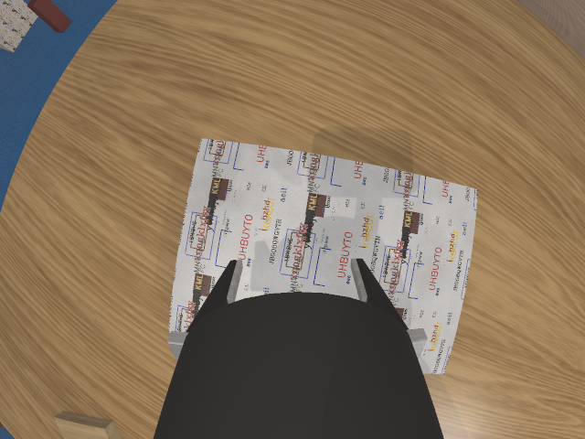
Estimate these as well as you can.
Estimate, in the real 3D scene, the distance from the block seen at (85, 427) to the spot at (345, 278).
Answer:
29.5 cm
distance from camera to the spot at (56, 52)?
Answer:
121.2 cm
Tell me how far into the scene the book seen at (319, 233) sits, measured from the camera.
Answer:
18.3 cm
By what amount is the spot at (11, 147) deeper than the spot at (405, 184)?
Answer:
98.7 cm
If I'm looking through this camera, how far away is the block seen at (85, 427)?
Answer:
18.2 cm
